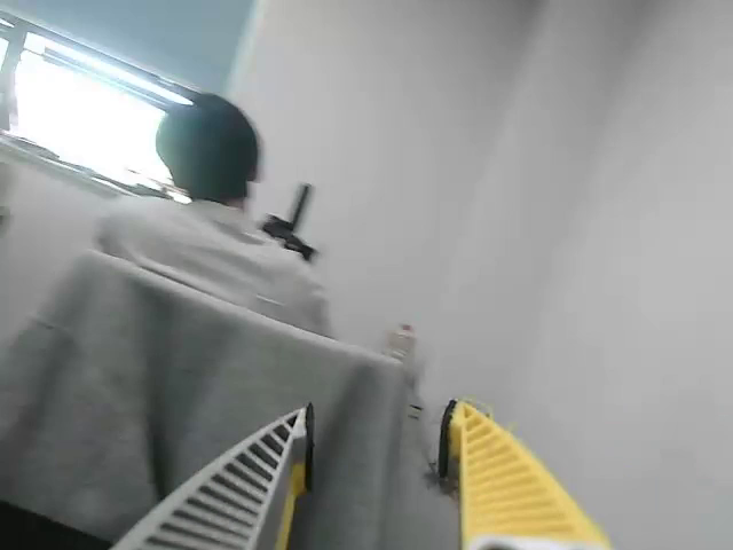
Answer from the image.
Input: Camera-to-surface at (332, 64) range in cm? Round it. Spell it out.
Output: one hundred ninety centimetres
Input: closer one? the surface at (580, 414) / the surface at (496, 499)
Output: the surface at (496, 499)
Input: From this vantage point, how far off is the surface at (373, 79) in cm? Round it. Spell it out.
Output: one hundred ninety centimetres
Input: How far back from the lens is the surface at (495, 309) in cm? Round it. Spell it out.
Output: one hundred sixty-six centimetres
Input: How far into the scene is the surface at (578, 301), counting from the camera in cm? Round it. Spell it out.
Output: one hundred forty centimetres
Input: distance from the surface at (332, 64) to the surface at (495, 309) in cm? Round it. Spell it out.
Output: one hundred five centimetres
